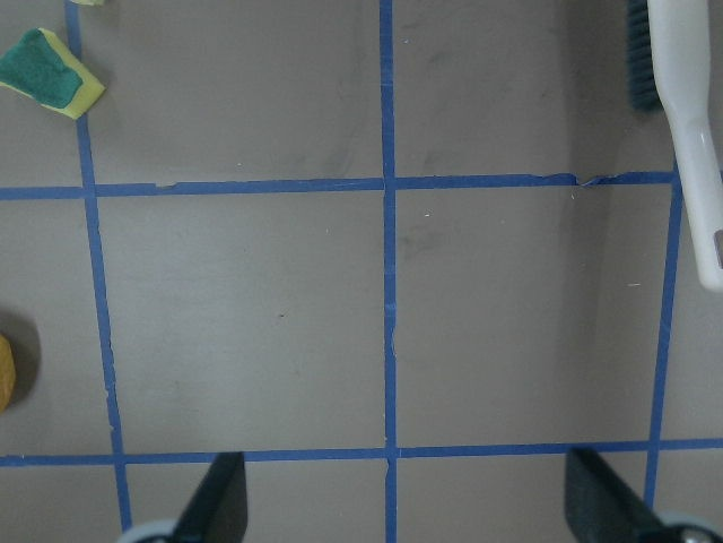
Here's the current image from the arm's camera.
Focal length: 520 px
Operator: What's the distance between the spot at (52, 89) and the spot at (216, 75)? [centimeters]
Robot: They're about 11.7 centimeters apart.
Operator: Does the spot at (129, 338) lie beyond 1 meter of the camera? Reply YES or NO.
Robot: NO.
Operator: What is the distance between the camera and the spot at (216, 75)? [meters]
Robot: About 0.413 meters from the camera.
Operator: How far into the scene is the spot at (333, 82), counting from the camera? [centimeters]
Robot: I'd estimate 41.4 centimeters.
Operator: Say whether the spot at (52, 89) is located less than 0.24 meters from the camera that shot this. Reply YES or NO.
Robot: NO.
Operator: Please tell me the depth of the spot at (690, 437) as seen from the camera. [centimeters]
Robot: That's 47.3 centimeters.
